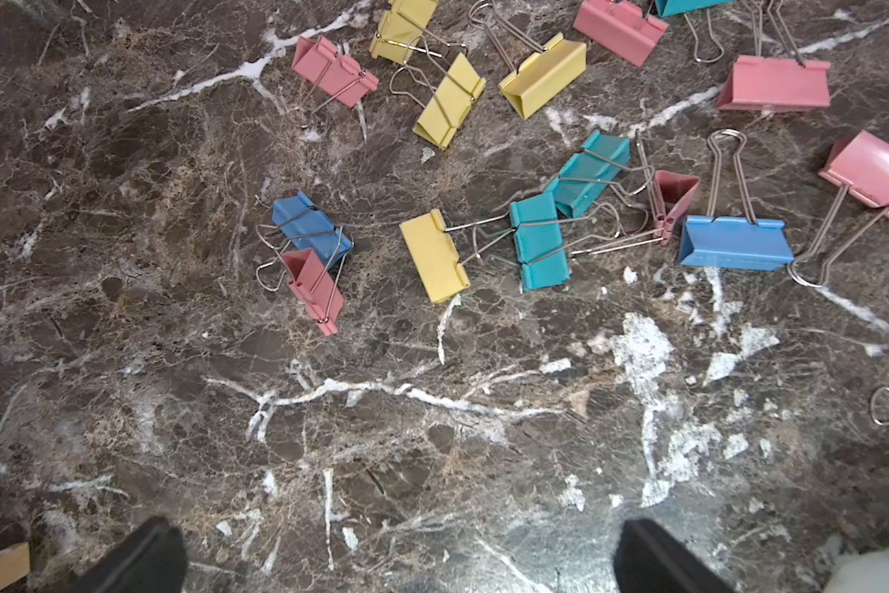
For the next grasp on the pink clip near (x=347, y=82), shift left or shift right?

Left.

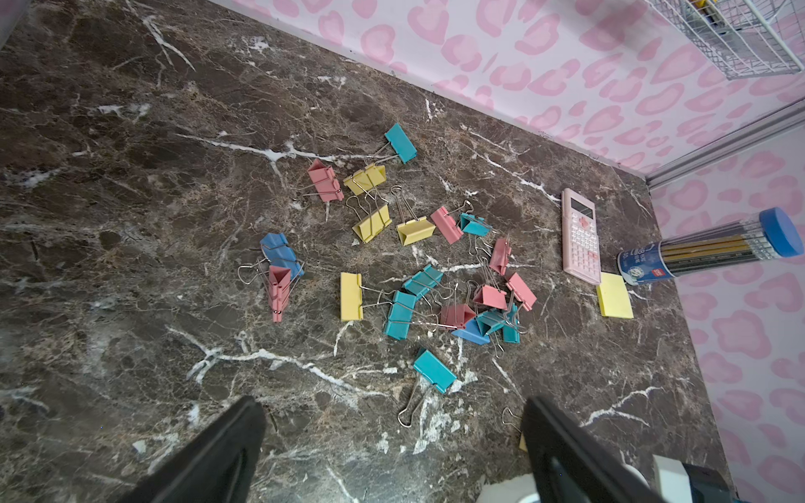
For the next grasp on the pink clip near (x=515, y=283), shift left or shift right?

Right.

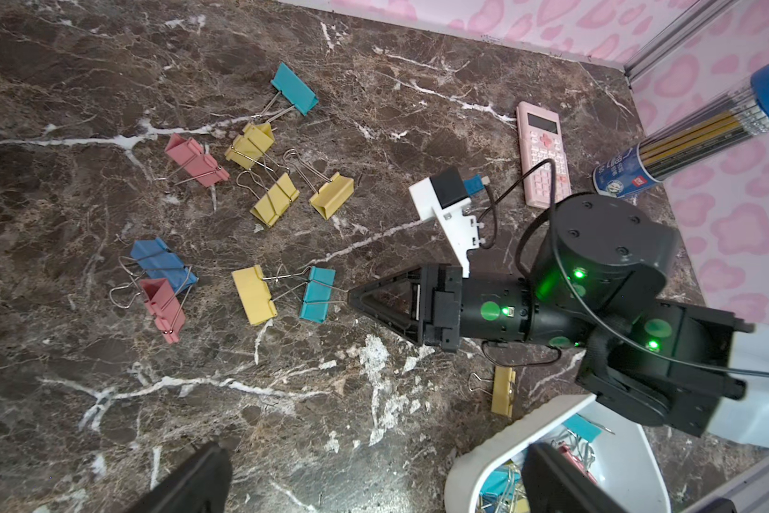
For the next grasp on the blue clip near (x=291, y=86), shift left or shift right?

Left.

